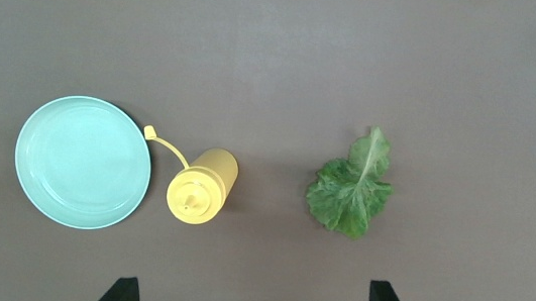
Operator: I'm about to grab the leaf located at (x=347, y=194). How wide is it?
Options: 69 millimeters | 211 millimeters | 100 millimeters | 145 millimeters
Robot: 145 millimeters
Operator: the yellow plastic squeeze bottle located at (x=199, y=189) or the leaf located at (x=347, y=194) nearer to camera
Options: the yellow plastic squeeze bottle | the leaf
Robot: the yellow plastic squeeze bottle
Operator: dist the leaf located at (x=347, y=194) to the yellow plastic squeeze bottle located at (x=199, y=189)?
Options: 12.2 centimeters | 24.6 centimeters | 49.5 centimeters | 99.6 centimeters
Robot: 24.6 centimeters
